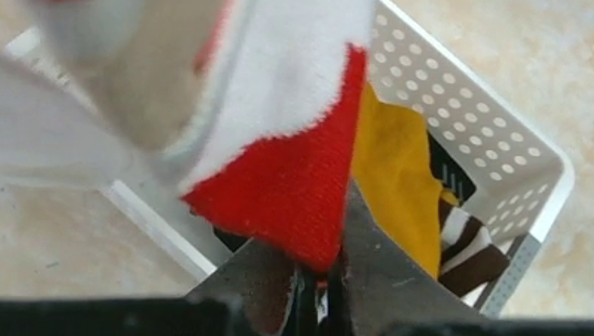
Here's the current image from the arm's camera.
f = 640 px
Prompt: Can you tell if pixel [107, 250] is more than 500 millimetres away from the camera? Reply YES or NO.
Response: NO.

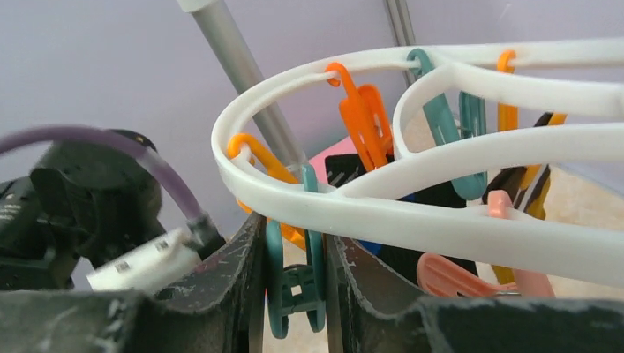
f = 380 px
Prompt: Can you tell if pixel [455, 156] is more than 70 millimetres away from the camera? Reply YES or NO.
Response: YES.

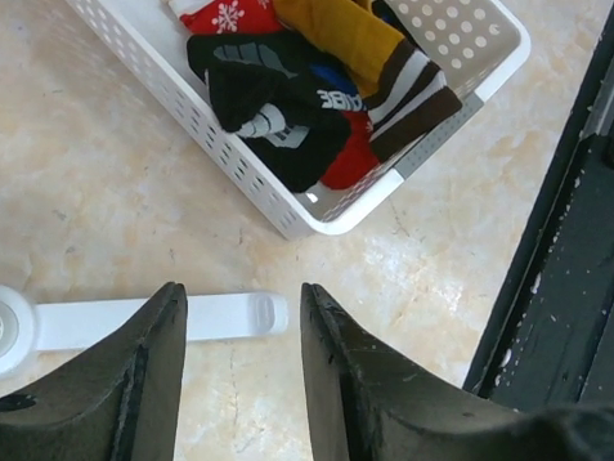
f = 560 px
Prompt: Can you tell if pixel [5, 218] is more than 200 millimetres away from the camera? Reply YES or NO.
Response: YES.

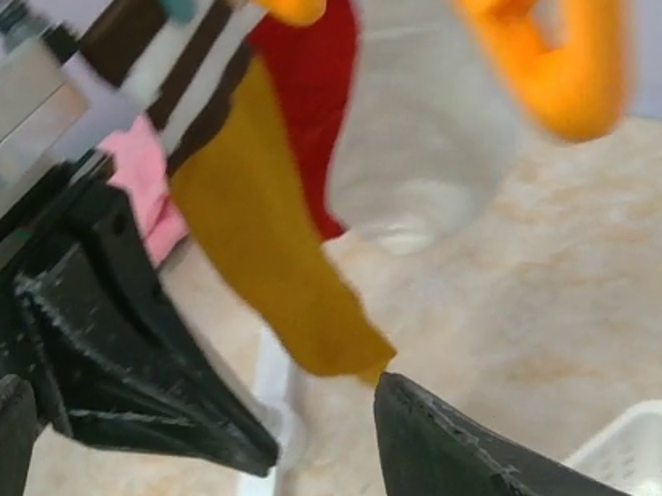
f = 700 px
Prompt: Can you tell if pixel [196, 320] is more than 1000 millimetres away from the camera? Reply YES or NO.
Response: NO.

